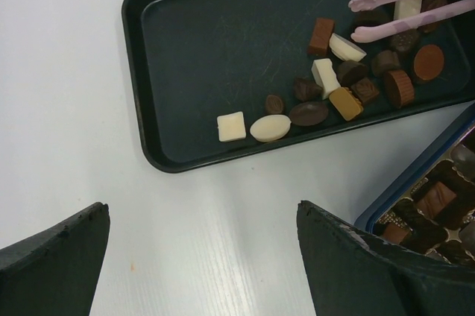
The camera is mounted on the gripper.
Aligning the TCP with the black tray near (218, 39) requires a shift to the right.
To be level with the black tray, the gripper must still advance twenty-seven centimetres.
